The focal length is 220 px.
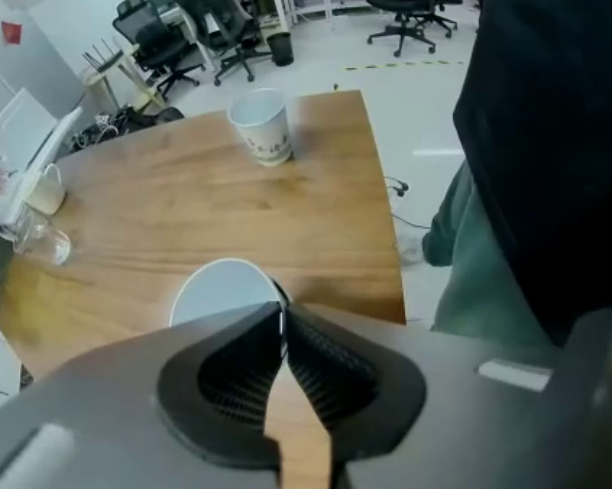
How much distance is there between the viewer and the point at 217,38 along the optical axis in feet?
3.817

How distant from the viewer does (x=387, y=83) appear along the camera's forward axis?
4.376ft

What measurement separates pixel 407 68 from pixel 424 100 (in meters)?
0.456

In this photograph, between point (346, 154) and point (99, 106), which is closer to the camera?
point (346, 154)

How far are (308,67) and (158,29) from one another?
1727 mm

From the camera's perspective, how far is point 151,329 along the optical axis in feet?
0.781

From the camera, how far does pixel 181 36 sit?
4.550 ft

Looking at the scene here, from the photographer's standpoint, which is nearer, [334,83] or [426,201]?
[426,201]

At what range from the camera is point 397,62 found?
4.585 feet

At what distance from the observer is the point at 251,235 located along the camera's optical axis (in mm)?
261

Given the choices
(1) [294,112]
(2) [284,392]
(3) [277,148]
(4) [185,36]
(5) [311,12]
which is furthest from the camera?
(5) [311,12]

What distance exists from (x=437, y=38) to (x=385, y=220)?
2.747 meters

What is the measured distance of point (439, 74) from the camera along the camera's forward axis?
130.1 centimetres

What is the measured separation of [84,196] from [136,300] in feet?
1.098

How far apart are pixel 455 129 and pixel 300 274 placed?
4.920ft

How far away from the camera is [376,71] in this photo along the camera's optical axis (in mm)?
1389

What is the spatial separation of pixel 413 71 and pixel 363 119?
1777 millimetres

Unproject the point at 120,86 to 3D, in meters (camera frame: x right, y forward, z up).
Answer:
(-1.832, 1.302, 1.471)

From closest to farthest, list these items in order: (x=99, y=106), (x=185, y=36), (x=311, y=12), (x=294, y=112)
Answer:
(x=294, y=112) → (x=99, y=106) → (x=185, y=36) → (x=311, y=12)

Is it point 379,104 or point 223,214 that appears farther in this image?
point 379,104

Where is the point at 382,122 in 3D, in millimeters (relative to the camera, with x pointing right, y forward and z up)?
(514, 1216, 757)

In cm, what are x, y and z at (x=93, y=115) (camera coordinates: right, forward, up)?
(-156.6, 95.7, 86.3)

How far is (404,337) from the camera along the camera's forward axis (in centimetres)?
7.9
